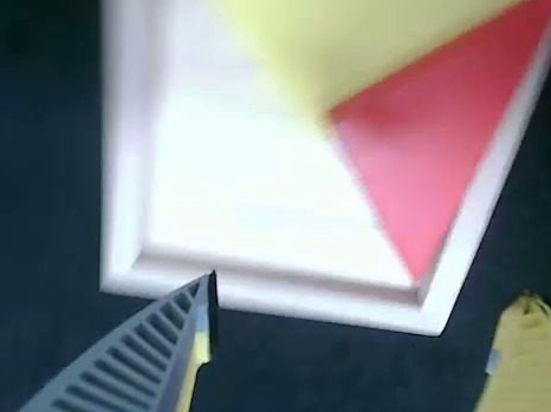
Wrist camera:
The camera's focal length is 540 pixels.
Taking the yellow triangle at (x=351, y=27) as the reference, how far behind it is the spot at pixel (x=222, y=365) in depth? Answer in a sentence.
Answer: The spot at pixel (x=222, y=365) is more remote from the camera than the yellow triangle at (x=351, y=27) by 62 mm.
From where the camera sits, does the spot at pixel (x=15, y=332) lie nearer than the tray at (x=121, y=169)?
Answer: no
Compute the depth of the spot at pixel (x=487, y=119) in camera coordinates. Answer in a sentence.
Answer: In this image, the depth of the spot at pixel (x=487, y=119) is roughly 167 mm.
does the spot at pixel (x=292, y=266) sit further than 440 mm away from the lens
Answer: no
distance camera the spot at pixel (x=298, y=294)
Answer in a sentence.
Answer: The distance between the lens and the spot at pixel (x=298, y=294) is 193 mm.
